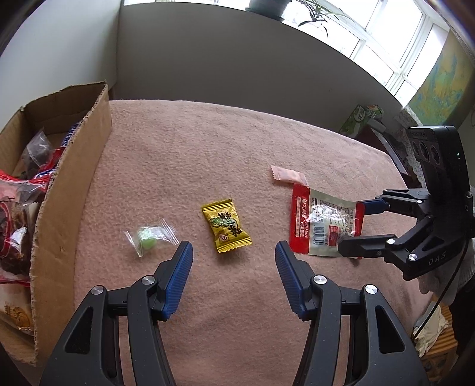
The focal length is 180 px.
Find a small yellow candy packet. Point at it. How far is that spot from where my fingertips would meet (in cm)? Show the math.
Where the fingertips would meet: at (233, 245), depth: about 13.1 cm
Small yellow candy packet: at (220, 213), depth: about 15.5 cm
Ahead = object depth - fingertip depth = 15.5 - 13.1 = 2.4 cm
Right of the fingertips: about -1.2 cm
Down from the fingertips: about -2.1 cm
Distance = sqrt(ahead^2 + right^2 + down^2) = sqrt(2.4^2 + (-1.2)^2 + (-2.1)^2) = 3.4 cm
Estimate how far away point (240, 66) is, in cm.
54.9
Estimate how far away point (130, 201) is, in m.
0.141
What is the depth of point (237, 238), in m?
0.141
